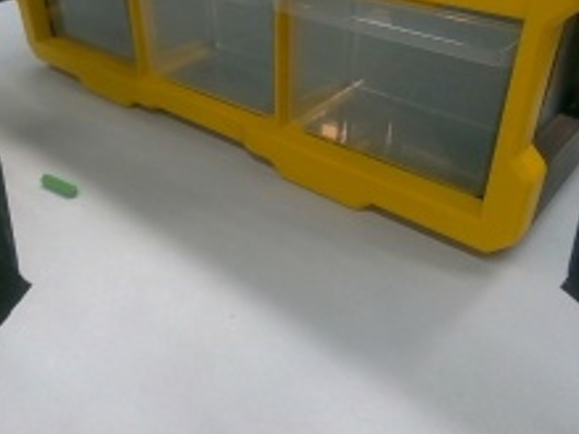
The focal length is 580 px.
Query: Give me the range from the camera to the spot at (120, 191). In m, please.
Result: Around 0.312 metres
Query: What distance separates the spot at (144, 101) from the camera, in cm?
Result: Around 37.8 centimetres
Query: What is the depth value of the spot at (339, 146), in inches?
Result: Around 11.7 inches
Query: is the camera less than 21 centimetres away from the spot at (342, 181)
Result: No
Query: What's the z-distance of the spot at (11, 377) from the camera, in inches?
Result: Around 8.3 inches
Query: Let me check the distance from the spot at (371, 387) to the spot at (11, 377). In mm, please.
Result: Around 132 millimetres
